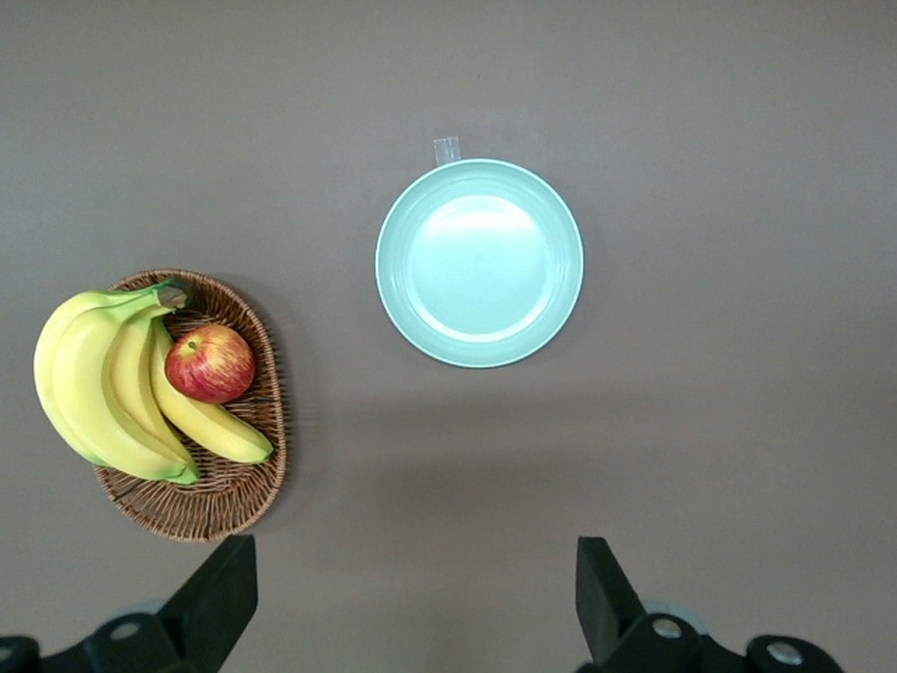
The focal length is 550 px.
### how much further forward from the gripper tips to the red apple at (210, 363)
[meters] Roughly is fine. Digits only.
0.33

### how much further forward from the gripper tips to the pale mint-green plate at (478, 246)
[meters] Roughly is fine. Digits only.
0.38

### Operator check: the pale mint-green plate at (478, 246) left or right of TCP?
right

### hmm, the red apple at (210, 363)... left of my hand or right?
left

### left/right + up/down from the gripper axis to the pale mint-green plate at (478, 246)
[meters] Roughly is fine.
0.03 to the right, then 0.12 up

